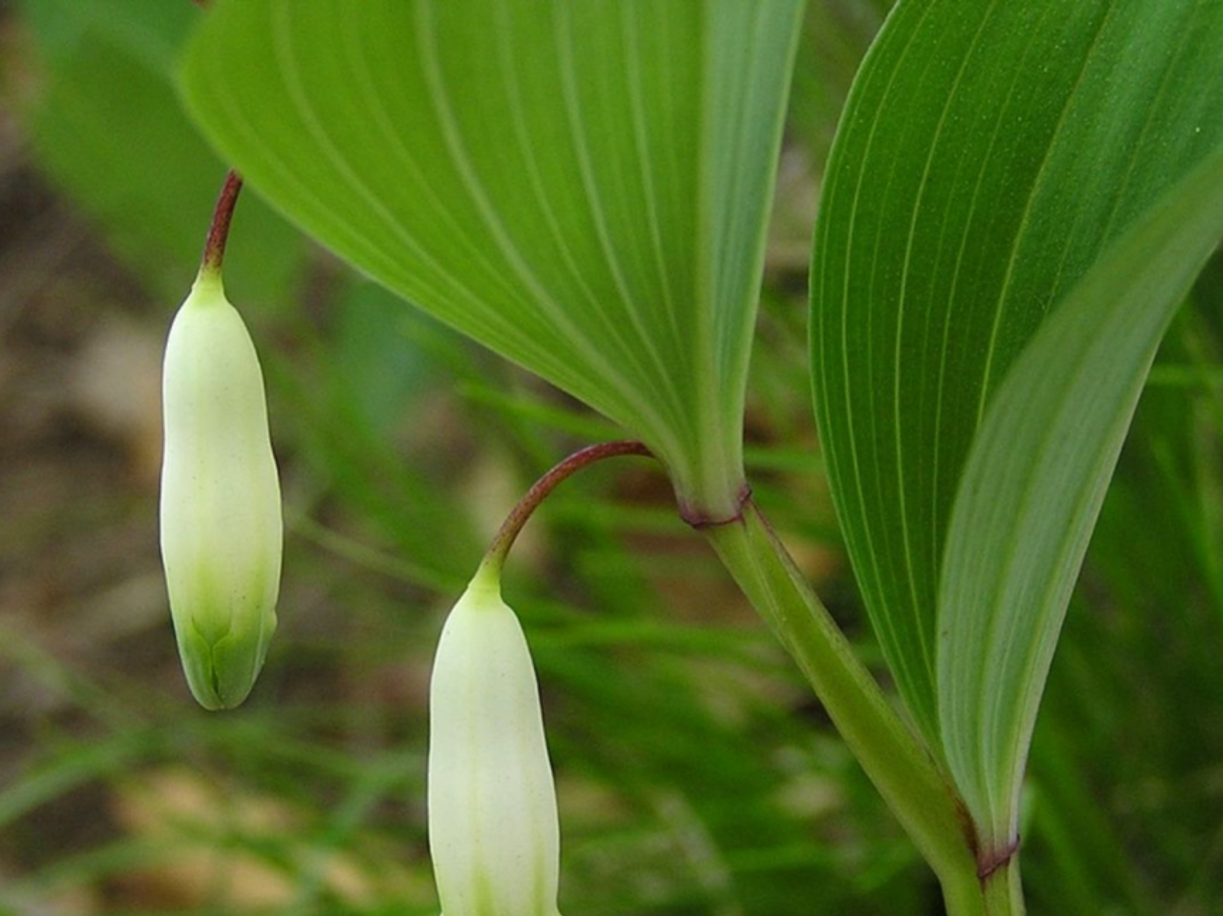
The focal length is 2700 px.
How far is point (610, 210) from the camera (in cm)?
11.4
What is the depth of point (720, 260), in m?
0.116
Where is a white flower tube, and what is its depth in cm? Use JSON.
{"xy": [495, 827], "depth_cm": 12.0}
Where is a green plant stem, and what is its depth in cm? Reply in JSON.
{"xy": [848, 689], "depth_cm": 11.9}
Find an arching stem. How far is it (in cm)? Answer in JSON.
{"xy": [551, 486], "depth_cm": 11.7}
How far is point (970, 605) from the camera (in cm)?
12.2
